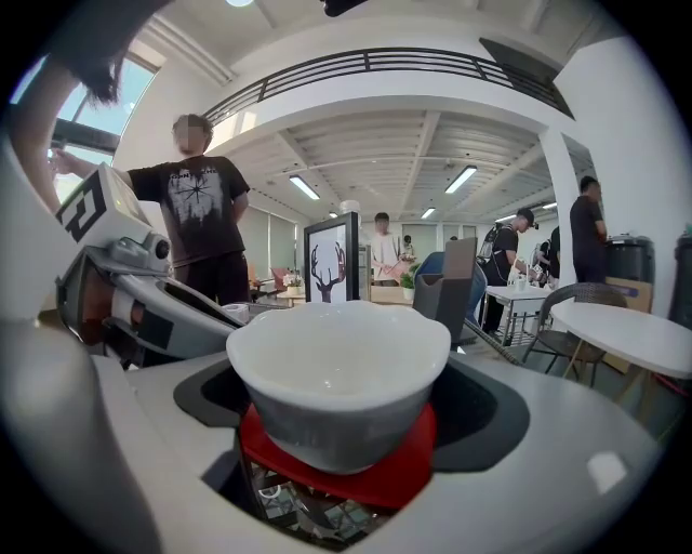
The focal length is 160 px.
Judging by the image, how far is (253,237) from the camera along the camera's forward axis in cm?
404.6

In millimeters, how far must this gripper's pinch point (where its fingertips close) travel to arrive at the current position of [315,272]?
235

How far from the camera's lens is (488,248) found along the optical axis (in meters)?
1.504

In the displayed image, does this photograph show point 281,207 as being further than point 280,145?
Yes

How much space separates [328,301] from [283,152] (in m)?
3.085

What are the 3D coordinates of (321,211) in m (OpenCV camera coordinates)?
(-0.740, -1.991, 5.009)

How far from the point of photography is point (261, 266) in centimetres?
440.1

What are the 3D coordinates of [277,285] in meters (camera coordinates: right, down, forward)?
(-1.923, 0.323, 4.456)

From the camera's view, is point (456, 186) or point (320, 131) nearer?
point (320, 131)

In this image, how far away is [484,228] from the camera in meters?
4.191

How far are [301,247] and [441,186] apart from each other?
171.96 inches

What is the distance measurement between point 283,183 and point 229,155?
1.411 m

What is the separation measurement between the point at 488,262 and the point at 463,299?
196.5 centimetres

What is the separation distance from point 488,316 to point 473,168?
7.328ft

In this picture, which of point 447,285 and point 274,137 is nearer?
point 447,285

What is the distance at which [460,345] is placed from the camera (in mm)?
207

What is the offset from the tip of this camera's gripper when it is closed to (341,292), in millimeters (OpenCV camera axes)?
(1, -22, 161)

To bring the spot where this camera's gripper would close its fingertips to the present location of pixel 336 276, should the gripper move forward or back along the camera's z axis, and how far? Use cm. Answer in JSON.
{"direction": "forward", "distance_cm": 16.9}

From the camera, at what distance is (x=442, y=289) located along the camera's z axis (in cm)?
20.4

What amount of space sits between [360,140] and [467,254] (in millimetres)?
2736

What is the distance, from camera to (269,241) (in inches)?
179.40

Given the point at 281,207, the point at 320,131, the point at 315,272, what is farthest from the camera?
the point at 281,207

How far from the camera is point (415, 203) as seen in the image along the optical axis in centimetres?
443.0

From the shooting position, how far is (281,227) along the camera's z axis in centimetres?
482.8

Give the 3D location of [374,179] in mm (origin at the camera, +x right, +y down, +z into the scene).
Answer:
(665, -2113, 3321)

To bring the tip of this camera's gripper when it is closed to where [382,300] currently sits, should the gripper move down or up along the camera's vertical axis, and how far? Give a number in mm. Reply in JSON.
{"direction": "down", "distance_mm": 170}

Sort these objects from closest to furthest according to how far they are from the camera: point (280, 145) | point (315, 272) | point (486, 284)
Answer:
point (315, 272) < point (486, 284) < point (280, 145)
